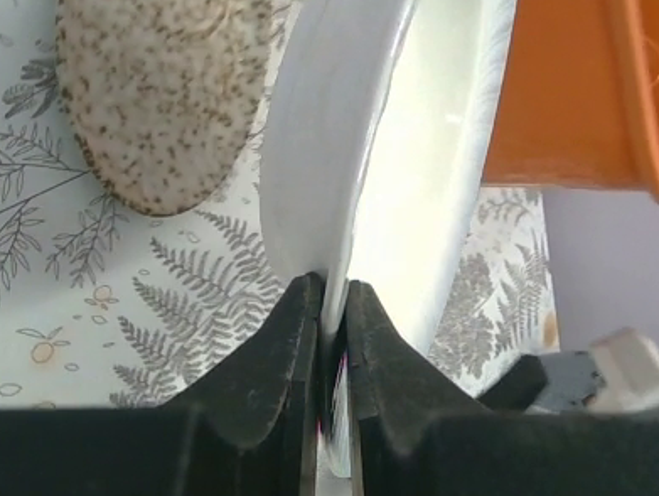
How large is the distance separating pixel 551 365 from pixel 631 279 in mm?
424

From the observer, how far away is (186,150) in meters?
0.31

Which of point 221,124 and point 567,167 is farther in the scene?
point 567,167

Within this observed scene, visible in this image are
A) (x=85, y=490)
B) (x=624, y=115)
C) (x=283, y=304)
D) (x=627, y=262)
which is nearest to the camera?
(x=85, y=490)

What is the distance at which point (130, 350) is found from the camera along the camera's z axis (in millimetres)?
293

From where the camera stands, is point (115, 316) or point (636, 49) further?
point (636, 49)

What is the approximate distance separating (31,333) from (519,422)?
256 millimetres

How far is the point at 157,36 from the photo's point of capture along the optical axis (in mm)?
293

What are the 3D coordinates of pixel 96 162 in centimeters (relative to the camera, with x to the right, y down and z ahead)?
(-9.4, -3.4, 26.5)

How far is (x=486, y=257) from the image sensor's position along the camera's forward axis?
577 mm

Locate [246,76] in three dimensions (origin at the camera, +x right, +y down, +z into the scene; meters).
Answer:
(-0.042, -0.088, 0.335)

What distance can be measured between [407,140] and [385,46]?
0.10 metres

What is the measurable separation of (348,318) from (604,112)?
29.8 cm

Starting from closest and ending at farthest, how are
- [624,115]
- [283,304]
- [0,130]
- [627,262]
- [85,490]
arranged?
[85,490] → [283,304] → [0,130] → [624,115] → [627,262]

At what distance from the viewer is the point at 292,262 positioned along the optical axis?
0.16m

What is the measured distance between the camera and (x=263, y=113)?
1.166ft

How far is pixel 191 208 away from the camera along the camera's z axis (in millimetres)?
319

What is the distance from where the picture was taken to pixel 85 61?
10.43 inches

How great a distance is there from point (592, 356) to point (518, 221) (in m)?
0.34

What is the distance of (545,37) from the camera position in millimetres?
357

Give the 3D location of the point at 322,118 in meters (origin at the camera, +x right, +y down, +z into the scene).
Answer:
(-0.001, -0.029, 0.147)

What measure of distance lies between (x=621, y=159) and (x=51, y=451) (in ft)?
1.27

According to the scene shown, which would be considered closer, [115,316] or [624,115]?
[115,316]
